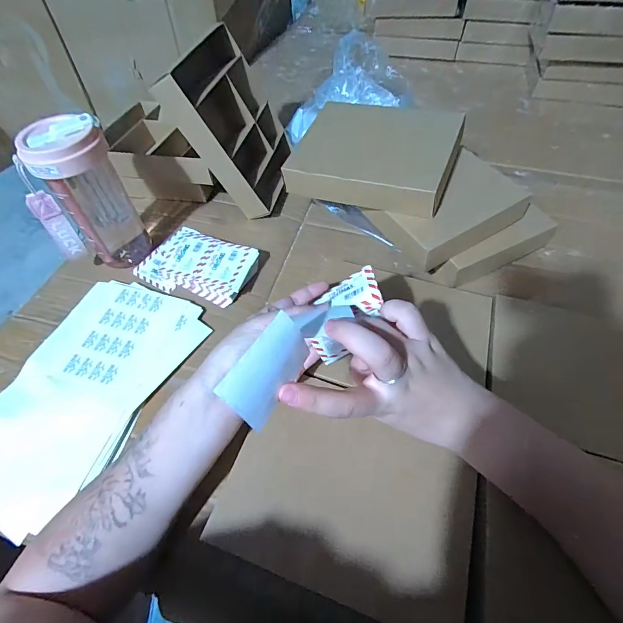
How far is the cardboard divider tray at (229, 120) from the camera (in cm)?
53.6
